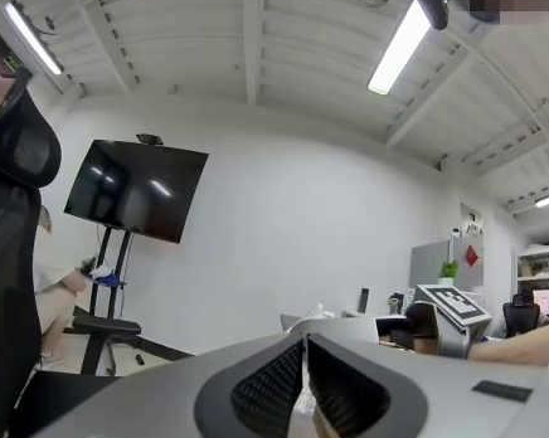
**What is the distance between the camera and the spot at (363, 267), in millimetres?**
1540 millimetres, roughly.

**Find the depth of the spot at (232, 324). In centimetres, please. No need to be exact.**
That's 136 centimetres.

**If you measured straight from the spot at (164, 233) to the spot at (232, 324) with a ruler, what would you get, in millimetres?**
I get 848 millimetres.

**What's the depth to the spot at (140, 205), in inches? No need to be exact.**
I'd estimate 48 inches.

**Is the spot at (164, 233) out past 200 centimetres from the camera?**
no

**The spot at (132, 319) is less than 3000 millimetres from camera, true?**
yes

